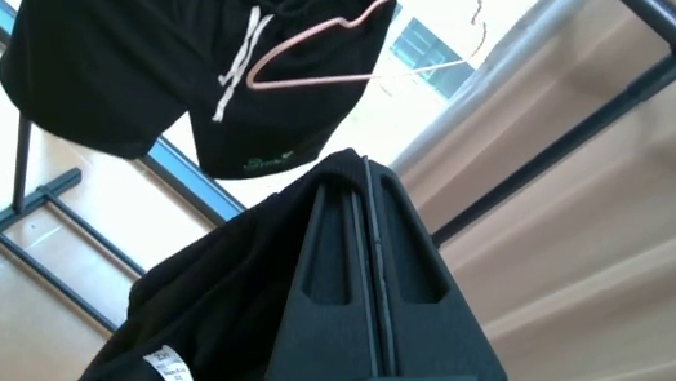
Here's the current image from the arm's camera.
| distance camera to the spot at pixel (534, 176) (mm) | 493 |
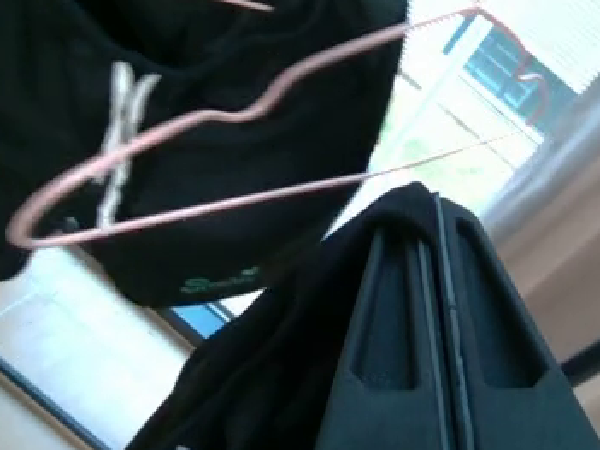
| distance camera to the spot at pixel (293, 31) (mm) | 444 |
